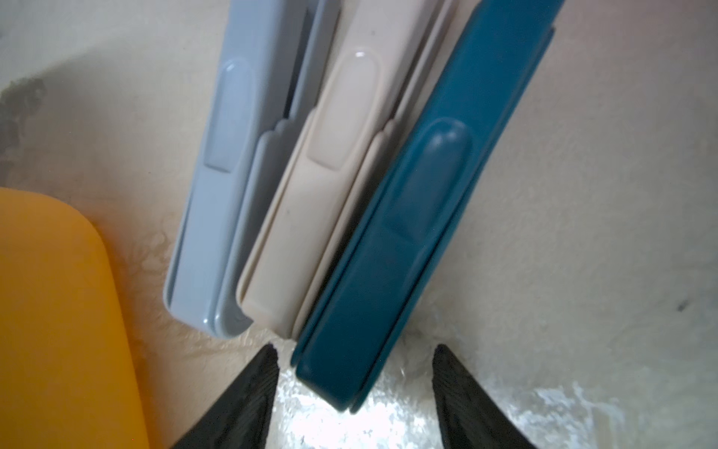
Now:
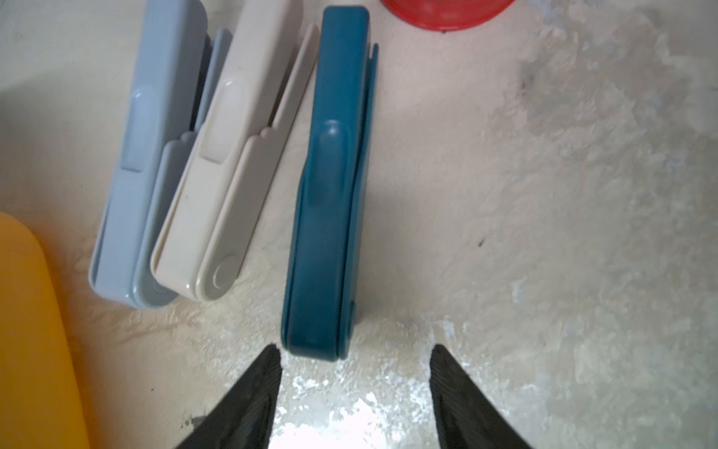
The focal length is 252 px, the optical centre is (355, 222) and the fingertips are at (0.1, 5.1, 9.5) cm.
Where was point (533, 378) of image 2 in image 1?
out of view
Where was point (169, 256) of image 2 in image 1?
[260, 284]
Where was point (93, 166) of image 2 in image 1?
[163, 153]
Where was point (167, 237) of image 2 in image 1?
[259, 262]
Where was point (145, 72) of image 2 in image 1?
[239, 39]
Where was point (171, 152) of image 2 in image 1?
[266, 147]
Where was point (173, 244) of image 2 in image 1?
[265, 272]
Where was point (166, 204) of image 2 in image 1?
[258, 214]
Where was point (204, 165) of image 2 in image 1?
[313, 170]
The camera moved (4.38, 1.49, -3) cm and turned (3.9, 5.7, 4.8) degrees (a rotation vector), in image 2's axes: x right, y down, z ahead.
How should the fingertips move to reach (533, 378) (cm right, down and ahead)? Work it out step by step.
Same point in image 1: out of view, so can't triangulate
Depth ≈ 11.9 cm
Right of the camera ≈ 8.4 cm
Down from the camera ≈ 6.9 cm
From the fingertips = (right, down, depth) - fingertips = (8.4, 6.9, 11.9) - (0.1, 5.1, 9.5) = (8.3, 1.8, 2.4) cm
If I closed now, would that point be between the fingertips? no
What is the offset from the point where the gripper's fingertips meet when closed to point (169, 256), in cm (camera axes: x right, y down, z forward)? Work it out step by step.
Same point in image 1: (260, 284)
Lens distortion: small
Without the rotation = (260, 284) rotated by (-3.9, -5.7, -4.8) degrees = (235, 315)
Parallax in x = 235 - 169 = 66 px
Pixels from centre = 235 - 355 = -120 px
Depth = (focal length * move right - pixels from centre * move ahead) / parallax = (252 * 4.38 - (-120) * (-3)) / 66 = (1103.76 - 360) / 66 = 743.76 / 66 = 11.3 cm
Right of the camera = (x - centre x) * depth / focal length = (169 - 355) * 11.3 / 252 = -8.3 cm
Down from the camera = (y - centre y) * depth / focal length = (256 - 222) * 11.3 / 252 = 1.5 cm
From the fingertips = (right, down, depth) - fingertips = (-8.3, 1.5, 11.3) - (0.1, 5.1, 9.5) = (-8.4, -3.6, 1.8) cm
If I closed now, would that point be between the fingertips? no
